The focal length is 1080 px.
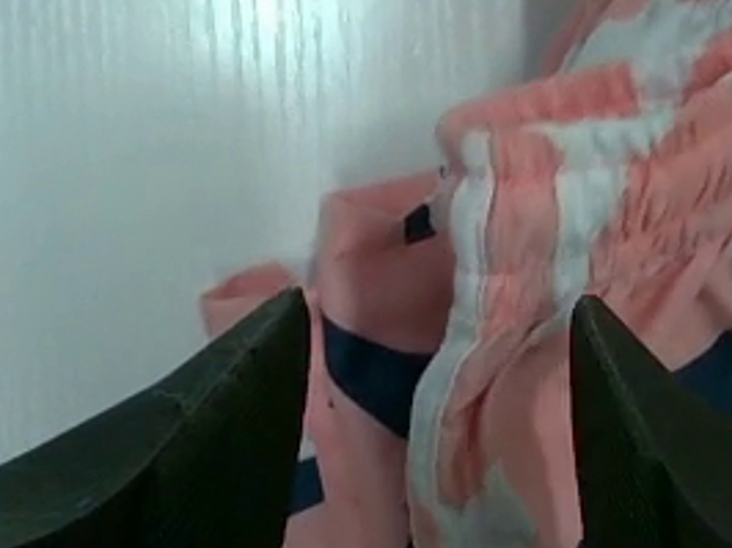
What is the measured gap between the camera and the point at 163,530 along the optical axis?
8.7 centimetres

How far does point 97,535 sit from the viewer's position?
7.5 cm

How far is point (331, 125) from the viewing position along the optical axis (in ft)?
0.781

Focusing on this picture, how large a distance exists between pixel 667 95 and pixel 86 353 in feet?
0.440

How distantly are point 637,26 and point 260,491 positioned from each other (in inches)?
4.45

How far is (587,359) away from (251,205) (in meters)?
0.129

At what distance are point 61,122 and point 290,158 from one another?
0.157 ft

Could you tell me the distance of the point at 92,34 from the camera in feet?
0.750

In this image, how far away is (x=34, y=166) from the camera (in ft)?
0.758

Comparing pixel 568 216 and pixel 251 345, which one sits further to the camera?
pixel 568 216

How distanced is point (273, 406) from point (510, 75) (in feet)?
0.446

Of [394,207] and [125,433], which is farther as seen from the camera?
[394,207]

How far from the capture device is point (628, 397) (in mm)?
104

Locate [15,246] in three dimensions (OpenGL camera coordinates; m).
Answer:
(-0.072, 0.006, -0.233)

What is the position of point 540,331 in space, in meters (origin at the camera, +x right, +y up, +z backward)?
(0.029, -0.009, -0.176)

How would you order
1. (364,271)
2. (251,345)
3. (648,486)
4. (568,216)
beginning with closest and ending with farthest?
(648,486) < (251,345) < (568,216) < (364,271)

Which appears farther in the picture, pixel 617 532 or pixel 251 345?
pixel 251 345

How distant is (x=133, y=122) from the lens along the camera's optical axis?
23.2 cm

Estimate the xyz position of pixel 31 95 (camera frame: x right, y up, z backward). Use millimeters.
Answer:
(-69, 37, -229)

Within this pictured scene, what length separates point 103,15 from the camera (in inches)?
8.98

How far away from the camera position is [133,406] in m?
0.107

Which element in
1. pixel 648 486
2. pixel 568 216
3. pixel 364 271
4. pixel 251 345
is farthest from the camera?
pixel 364 271
